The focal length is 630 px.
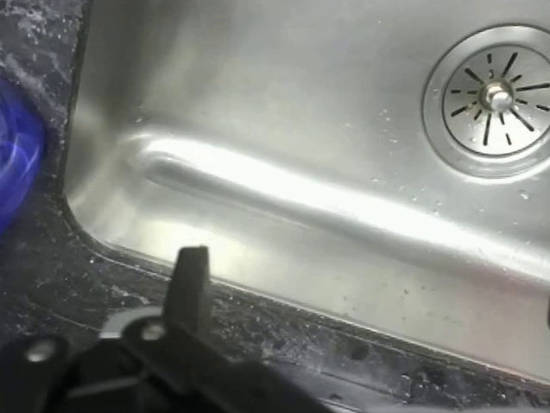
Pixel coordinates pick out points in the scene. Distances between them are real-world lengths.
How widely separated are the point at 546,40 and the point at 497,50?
3.2 centimetres

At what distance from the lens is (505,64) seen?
0.447 meters

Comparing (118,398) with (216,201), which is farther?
(216,201)

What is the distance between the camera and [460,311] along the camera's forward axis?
17.55 inches

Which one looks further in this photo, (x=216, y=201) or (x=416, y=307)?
(x=216, y=201)

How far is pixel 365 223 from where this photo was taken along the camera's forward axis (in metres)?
0.482

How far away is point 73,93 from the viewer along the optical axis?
1.095ft

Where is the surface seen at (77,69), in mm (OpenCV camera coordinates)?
(-103, -71, 328)

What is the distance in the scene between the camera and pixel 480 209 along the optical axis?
1.612 ft

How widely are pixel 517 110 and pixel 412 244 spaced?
12.4 centimetres

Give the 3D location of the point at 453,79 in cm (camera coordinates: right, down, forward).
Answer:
(12.8, -9.1, 45.4)

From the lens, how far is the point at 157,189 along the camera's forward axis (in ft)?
1.500

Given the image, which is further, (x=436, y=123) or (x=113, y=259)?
(x=436, y=123)

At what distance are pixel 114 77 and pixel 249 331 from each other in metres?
0.198

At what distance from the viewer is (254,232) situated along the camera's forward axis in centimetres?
44.9

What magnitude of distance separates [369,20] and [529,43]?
112 mm

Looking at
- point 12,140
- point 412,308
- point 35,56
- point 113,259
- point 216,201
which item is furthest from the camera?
point 216,201

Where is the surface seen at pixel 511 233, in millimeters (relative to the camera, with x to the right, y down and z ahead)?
(184, 21, 497)

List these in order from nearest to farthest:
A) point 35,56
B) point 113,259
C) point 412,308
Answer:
point 35,56 → point 113,259 → point 412,308

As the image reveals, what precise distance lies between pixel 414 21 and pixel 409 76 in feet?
0.128

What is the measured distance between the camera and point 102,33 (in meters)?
0.364

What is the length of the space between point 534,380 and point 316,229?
0.577 ft

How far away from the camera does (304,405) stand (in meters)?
0.090
